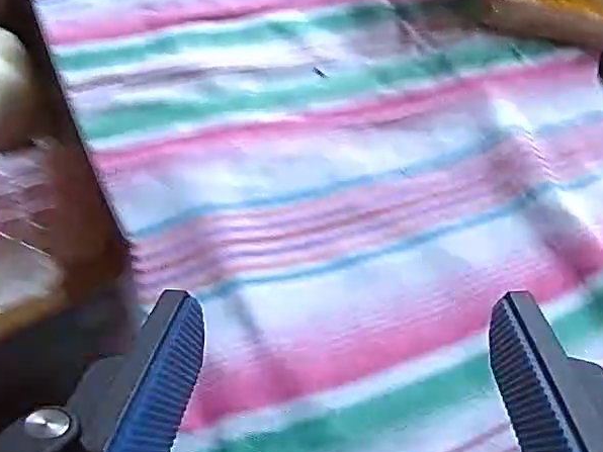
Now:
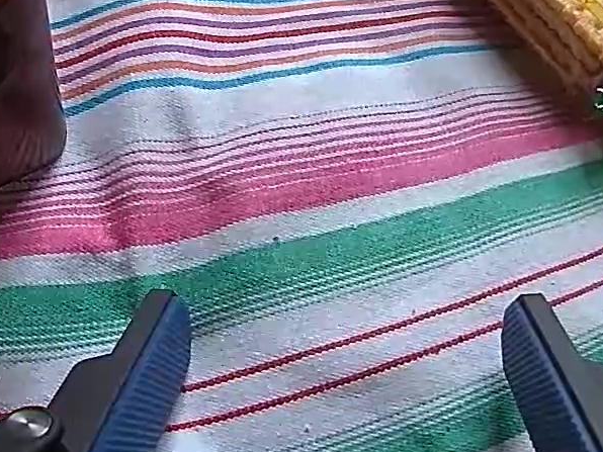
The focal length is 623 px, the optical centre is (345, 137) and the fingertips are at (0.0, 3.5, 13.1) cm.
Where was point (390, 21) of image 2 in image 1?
[401, 206]
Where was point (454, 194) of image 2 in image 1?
[462, 356]
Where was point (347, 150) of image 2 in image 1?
[374, 331]
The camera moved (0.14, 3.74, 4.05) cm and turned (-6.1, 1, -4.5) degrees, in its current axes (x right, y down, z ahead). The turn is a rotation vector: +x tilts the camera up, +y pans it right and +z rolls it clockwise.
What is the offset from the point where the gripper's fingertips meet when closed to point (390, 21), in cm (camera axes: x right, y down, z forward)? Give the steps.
Match in image 1: (401, 206)
Lens distortion: small
With the camera's turn undone = (401, 206) rotated by (6.1, -1, 4.5) degrees = (387, 143)
Parallax in y = 143 - 21 = 122 px
Pixels from centre = 143 - 137 = 6 px
Depth = (focal length × move down - pixels from centre × move ahead) / parallax = (623 × 3.74 - 6 × 4.05) / 122 = (2330.02 - 24.3) / 122 = 2305.72 / 122 = 18.9 cm
Right of the camera = (x - centre x) × depth / focal length = (390 - 345) × 18.9 / 623 = 1.4 cm
Down from the camera = (y - centre y) × depth / focal length = (21 - 137) × 18.9 / 623 = -3.5 cm
Offset = (right, down, depth) - fingertips = (1.4, -3.5, 18.9) - (0.0, 3.5, 13.1) = (1.4, -7.0, 5.8) cm
Between the fingers? no
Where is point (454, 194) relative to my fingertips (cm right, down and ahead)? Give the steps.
Match in image 1: (462, 356)
Lens distortion: too large to triangulate
Estimated depth ≈ 15.0 cm
Right of the camera = (x - centre x) × depth / focal length = (454 - 345) × 15.0 / 623 = 2.6 cm
Down from the camera = (y - centre y) × depth / focal length = (194 - 137) × 15.0 / 623 = 1.4 cm
Offset = (right, down, depth) - fingertips = (2.6, 1.4, 15.0) - (0.0, 3.5, 13.1) = (2.6, -2.1, 1.9) cm
Between the fingers? no
